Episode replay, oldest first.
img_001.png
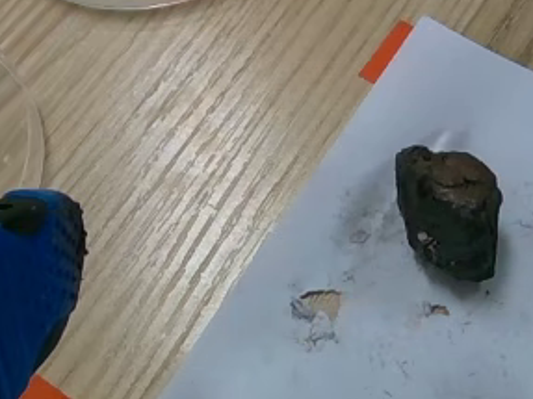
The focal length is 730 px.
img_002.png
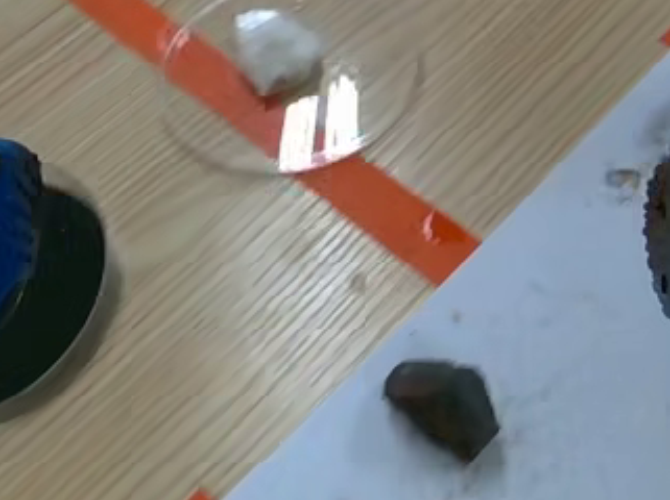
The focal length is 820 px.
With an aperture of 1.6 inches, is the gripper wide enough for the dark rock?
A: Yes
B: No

A

